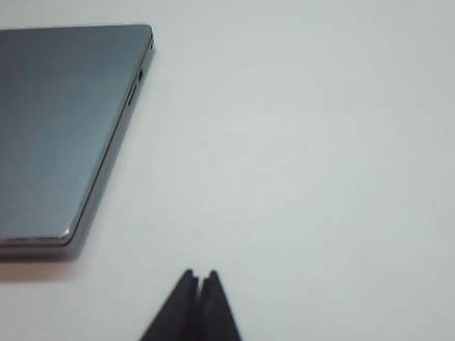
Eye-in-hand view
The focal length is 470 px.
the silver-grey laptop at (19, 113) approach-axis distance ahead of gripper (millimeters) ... 210
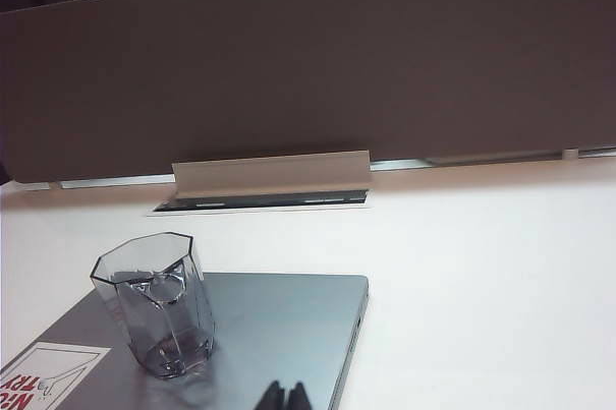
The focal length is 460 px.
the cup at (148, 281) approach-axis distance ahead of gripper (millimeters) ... 204
